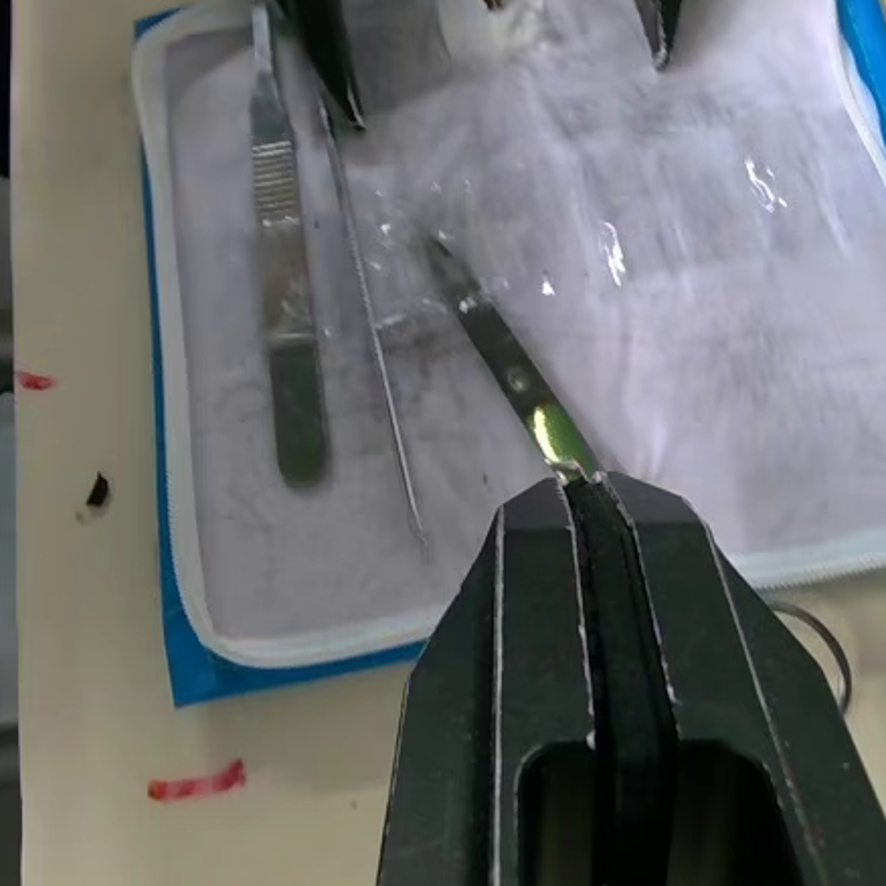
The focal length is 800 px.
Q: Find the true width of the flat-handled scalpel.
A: 0.012 m.
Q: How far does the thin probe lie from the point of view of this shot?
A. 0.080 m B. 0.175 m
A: B
